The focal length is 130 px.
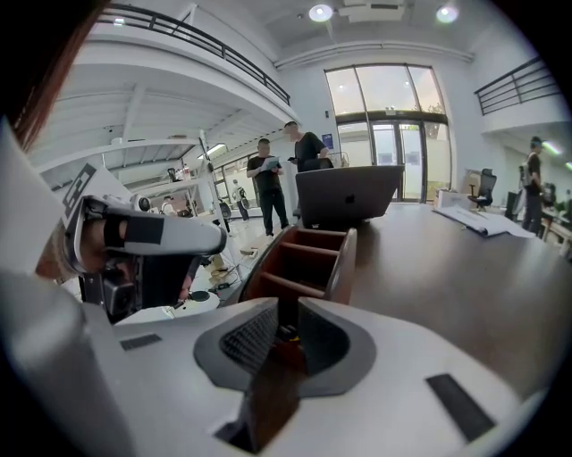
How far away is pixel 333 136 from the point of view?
3017 mm

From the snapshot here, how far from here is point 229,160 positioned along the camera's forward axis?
4.501 m

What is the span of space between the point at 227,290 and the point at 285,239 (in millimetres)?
1542

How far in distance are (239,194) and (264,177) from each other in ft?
10.047

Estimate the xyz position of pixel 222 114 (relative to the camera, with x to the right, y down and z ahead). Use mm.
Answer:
(-1248, -2218, 1986)

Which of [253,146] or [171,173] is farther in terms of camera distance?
[253,146]

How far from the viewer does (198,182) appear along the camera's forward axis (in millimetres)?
1150

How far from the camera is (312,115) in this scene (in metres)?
2.952

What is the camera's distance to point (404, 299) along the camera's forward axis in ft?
0.536

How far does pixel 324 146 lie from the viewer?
1448mm

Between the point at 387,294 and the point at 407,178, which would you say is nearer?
the point at 387,294

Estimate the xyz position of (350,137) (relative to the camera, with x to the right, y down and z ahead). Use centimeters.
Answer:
(174.9, -255.6, 309.8)

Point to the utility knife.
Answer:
[288, 335]

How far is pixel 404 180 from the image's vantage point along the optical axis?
114.40 inches

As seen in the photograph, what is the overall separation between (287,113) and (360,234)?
3256mm

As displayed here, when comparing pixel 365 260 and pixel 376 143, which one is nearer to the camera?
pixel 365 260

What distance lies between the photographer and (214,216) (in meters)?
1.340

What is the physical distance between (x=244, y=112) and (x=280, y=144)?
1.734 m
